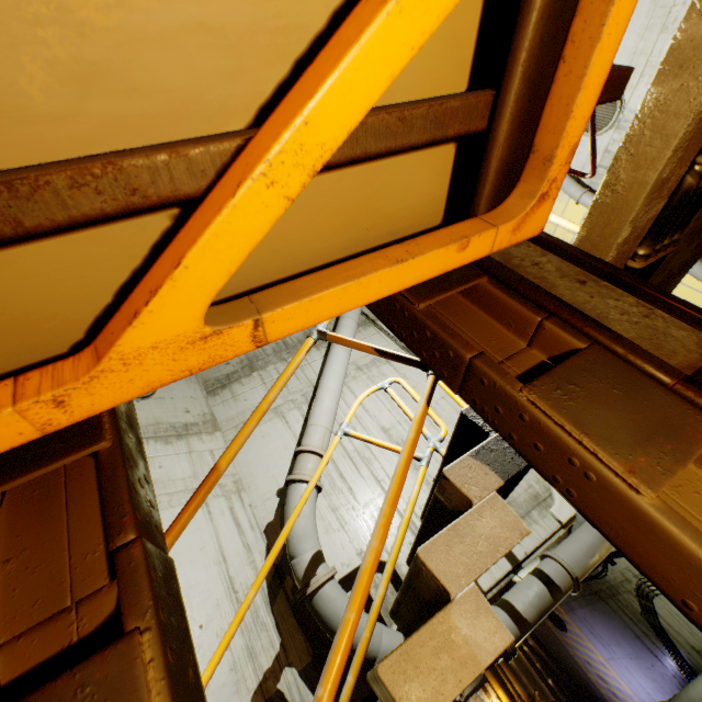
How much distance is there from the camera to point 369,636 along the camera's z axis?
113 inches

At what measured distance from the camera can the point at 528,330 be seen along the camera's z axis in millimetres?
1641

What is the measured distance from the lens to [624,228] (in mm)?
1879

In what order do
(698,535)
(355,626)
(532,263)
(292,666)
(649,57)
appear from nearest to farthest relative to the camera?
(698,535) < (355,626) < (532,263) < (292,666) < (649,57)

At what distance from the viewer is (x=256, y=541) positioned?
617 cm

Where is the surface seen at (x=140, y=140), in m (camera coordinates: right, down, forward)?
(-0.49, -0.49, 0.82)

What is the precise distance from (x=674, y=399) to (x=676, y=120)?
49.7 inches

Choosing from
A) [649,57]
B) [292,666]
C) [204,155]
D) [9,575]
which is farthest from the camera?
[649,57]

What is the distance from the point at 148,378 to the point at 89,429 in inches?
23.4

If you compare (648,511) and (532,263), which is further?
(532,263)

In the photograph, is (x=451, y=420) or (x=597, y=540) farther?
(x=451, y=420)

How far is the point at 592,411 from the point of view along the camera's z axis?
47.7 inches

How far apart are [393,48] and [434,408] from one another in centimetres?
799

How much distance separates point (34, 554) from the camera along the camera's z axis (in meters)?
1.09

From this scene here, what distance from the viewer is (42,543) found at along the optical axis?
1.11m

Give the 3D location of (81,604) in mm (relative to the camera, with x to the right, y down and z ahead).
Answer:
(-768, 724, 1001)

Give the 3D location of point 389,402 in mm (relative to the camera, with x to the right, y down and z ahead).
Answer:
(922, 1208, 8312)

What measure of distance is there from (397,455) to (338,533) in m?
1.93

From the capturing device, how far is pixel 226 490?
21.9 ft

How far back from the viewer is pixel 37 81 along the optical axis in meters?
0.68

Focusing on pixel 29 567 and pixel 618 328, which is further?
pixel 618 328

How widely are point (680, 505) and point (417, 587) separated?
4.38 ft

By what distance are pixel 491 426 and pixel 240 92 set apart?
1417 mm
